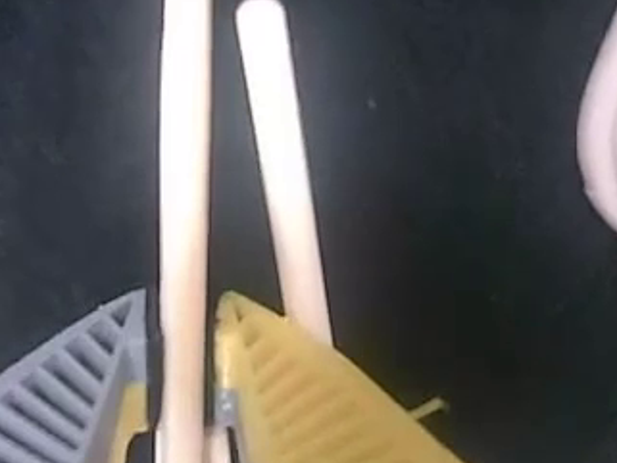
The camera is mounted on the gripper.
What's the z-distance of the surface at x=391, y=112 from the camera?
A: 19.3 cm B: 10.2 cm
B
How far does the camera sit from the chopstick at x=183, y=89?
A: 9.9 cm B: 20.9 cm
A
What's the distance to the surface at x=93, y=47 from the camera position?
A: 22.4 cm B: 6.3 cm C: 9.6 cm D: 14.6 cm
C
